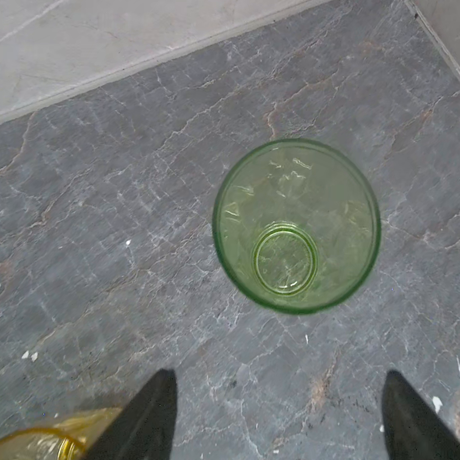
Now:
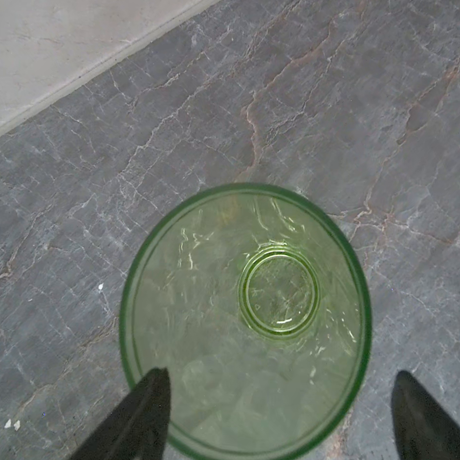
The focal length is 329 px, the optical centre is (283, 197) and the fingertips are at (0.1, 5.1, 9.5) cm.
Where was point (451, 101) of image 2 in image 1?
[426, 133]
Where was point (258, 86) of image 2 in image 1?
[279, 100]
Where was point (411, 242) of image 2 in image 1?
[390, 234]
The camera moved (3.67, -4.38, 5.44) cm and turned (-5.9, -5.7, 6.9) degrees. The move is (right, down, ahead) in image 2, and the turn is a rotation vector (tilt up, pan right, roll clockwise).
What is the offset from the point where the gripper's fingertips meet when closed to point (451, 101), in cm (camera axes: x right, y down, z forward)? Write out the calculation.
In image 1: (426, 133)
Lens distortion: small
Without the rotation = (426, 133) rotated by (5.9, 5.7, -6.9) degrees = (460, 72)
Parallax in y = 72 - 101 = -29 px
Pixels from centre = 72 - 197 = -125 px
Depth = (focal length * move down - pixels from centre * move ahead) / parallax = (329 * (-4.38) - (-125) * 5.44) / (-29) = (-1441.02 - (-680)) / (-29) = -761.02 / (-29) = 26.2 cm
Right of the camera ~ 13.5 cm
Down from the camera ~ -7.1 cm
From the fingertips = (right, down, depth) - fingertips = (13.5, -7.1, 26.2) - (0.1, 5.1, 9.5) = (13.4, -12.2, 16.7) cm
If I closed now, would that point be between the fingertips? no
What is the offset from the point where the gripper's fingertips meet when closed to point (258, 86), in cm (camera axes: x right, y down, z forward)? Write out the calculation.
In image 1: (279, 100)
Lens distortion: small
Without the rotation = (279, 100) rotated by (5.9, 5.7, -6.9) degrees = (298, 61)
Parallax in x = 298 - 258 = 40 px
Pixels from centre = 298 - 283 = 15 px
Depth = (focal length * move right - pixels from centre * move ahead) / parallax = (329 * 3.67 - 15 * 5.44) / 40 = (1207.43 - 81.6) / 40 = 1125.83 / 40 = 28.1 cm
Right of the camera ~ -2.1 cm
Down from the camera ~ -8.8 cm
From the fingertips = (right, down, depth) - fingertips = (-2.1, -8.8, 28.1) - (0.1, 5.1, 9.5) = (-2.2, -13.9, 18.6) cm
If I closed now, would that point be between the fingertips? no
